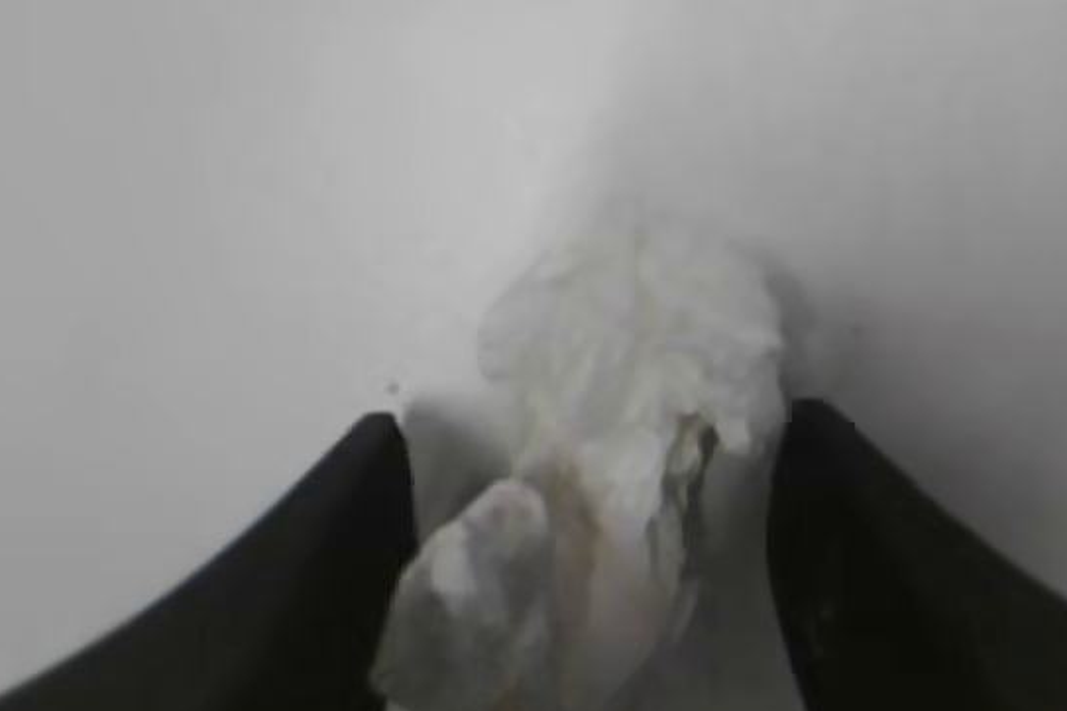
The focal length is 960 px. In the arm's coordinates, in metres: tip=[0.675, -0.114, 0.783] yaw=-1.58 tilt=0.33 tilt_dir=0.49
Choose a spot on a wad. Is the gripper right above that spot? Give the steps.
Wad: pixel (631, 350)
Spot straight below the gripper: (598, 494)
Error right in the image ≈ 0.005 m
Error up in the image ≈ 0.020 m
Image right, in the arm's axes = (cos(yaw), sin(yaw)) = (cos(-1.58), sin(-1.58)) = (-0.009, -1.000)
Image up, in the arm's axes = (-sin(yaw), cos(yaw)) = (1.000, -0.009)
Move = error right · image right + error up · image up = 0.005 · (-0.009, -1.000) + 0.020 · (1.000, -0.009) = (0.020, -0.005) m
Goal = tip + move = (0.675, -0.114) + (0.020, -0.005) = (0.695, -0.119) m
Length of the move = √(0.020² + (-0.005)²) = 0.021 m
Lined up (within 0.02 m)? 0.021 ≥ 0.02, so no
